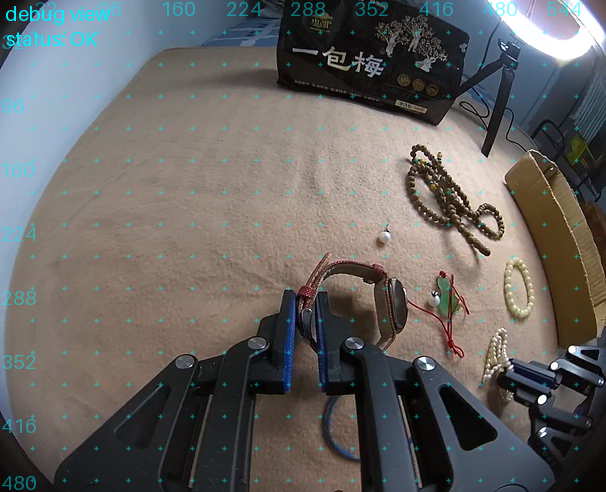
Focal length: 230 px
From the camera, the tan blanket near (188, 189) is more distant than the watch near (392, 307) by 54 mm.
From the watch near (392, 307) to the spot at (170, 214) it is 159 mm.
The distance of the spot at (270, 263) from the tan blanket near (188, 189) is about 89 mm.
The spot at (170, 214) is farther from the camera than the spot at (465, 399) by 108 mm.
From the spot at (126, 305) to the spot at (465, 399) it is 182 mm.
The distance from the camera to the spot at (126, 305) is 118 mm.
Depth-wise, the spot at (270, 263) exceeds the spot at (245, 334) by 22 mm.
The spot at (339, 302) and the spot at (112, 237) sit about 176 mm from each other.
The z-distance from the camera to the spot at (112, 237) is 137 mm.
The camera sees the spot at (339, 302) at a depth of 139 mm.
